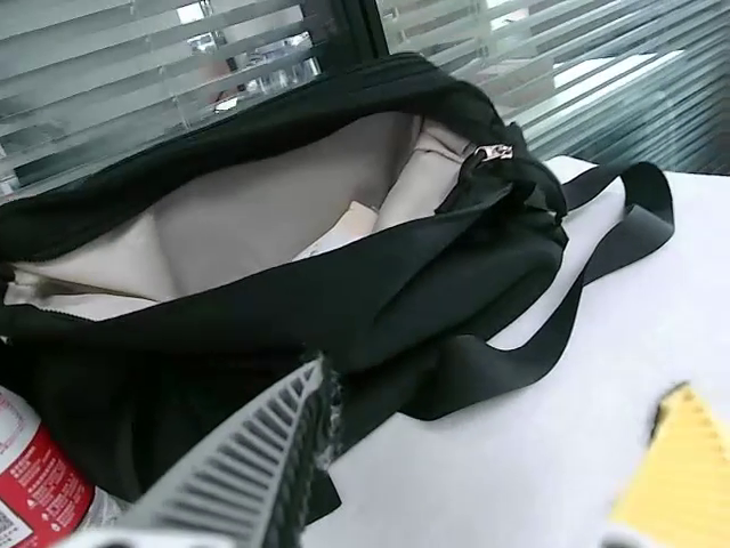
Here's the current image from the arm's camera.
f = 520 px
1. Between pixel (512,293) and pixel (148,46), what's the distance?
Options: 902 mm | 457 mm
457 mm
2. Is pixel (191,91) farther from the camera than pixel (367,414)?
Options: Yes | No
Yes
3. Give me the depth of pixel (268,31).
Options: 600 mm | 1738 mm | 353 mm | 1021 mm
600 mm
